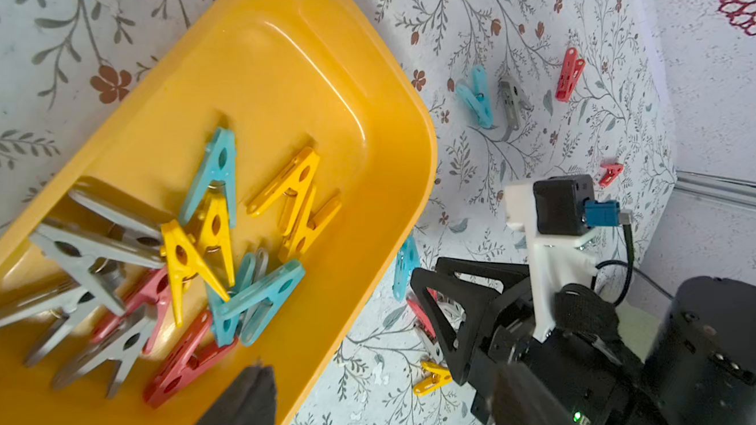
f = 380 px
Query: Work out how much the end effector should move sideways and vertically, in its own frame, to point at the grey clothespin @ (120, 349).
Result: left by 141 millimeters / down by 80 millimeters
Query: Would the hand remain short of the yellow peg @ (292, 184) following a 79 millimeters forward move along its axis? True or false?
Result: true
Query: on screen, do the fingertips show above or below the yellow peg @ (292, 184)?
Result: below
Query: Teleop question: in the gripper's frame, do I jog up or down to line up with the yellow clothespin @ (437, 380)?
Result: down
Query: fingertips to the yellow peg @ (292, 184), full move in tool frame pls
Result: left by 65 millimeters / down by 32 millimeters / forward by 154 millimeters
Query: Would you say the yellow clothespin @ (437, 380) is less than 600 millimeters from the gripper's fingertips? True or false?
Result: true
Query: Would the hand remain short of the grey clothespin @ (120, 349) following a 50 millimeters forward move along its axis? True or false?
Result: true
